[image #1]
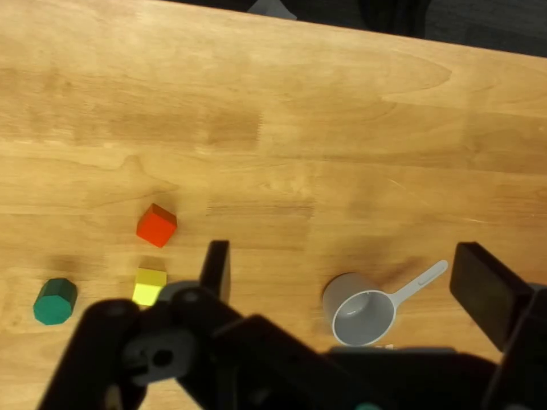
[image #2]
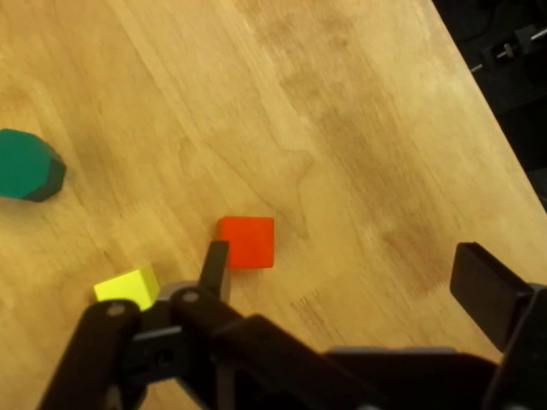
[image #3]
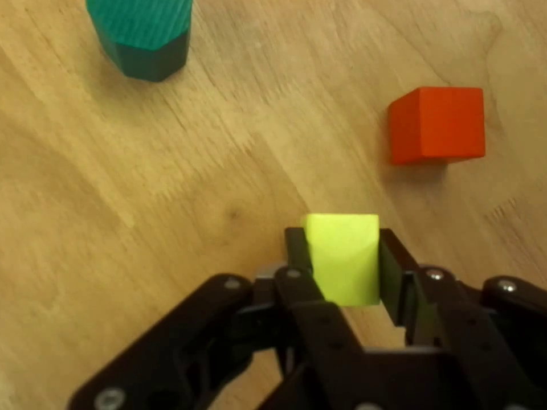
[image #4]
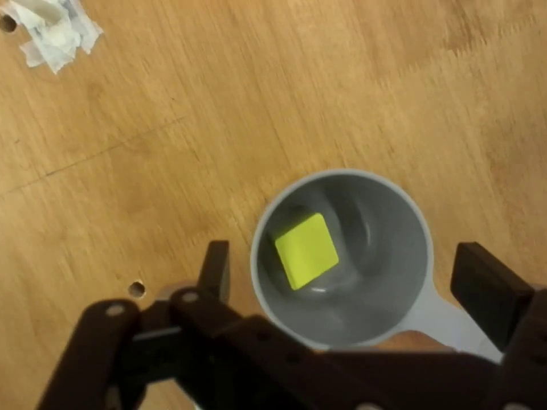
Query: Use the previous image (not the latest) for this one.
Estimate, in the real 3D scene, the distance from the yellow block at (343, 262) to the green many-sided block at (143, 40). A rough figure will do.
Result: Roughly 0.11 m
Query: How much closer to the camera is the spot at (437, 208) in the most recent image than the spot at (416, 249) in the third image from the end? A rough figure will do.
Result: 0.06 m
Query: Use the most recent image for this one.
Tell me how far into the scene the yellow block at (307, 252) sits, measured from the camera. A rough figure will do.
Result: Roughly 0.23 m
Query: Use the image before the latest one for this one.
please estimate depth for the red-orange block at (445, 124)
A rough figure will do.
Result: Roughly 0.19 m
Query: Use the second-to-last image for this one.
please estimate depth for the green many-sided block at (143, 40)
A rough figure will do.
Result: Roughly 0.15 m
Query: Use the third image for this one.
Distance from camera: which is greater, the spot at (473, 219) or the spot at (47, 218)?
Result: The spot at (473, 219)
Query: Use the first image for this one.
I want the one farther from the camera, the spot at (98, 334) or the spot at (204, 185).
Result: The spot at (204, 185)
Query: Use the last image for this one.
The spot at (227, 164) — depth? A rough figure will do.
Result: Roughly 0.24 m
